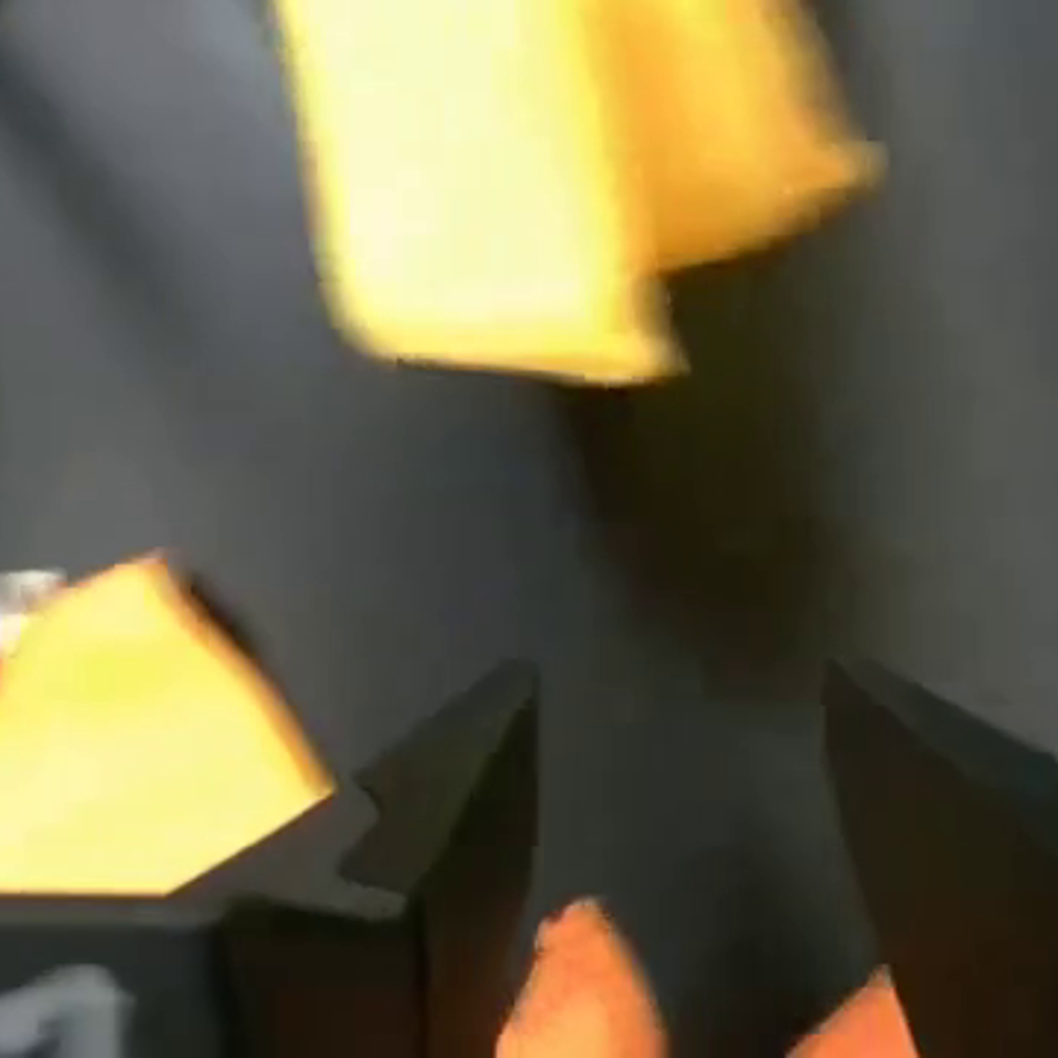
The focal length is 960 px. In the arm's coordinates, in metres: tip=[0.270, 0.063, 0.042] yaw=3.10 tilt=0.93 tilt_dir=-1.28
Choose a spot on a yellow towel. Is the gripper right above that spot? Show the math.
Yellow towel: at (568, 145)
Where the gripper would land: (774, 790)
Gap right in the image ≈ 0.002 m
Gap up in the image ≈ 0.049 m
Image right, in the arm's axes = (cos(yaw), sin(yaw)) = (cos(3.10), sin(3.10)) = (-0.999, 0.042)
Image up, in the arm's axes = (-sin(yaw), cos(yaw)) = (-0.042, -0.999)
Move = gap right × image right + gap up × image up = 0.002 × (-0.999, 0.042) + 0.049 × (-0.042, -0.999) = (-0.004, -0.049) m
New position = tip + move = (0.270, 0.063) + (-0.004, -0.049) = (0.266, 0.014) m
Distance to move = √((-0.004)² + (-0.049)²) = 0.049 m
Lined up (within 0.02 m)? 0.049 ≥ 0.02, so no
